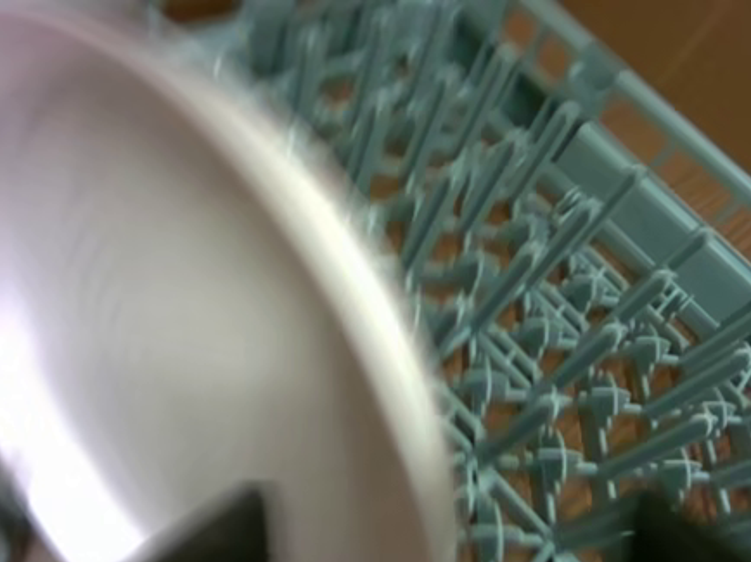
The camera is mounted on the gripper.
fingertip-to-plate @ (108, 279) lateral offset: 9 centimetres to the left
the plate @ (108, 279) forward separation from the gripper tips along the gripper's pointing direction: 6 centimetres
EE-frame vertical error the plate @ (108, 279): 2 centimetres up
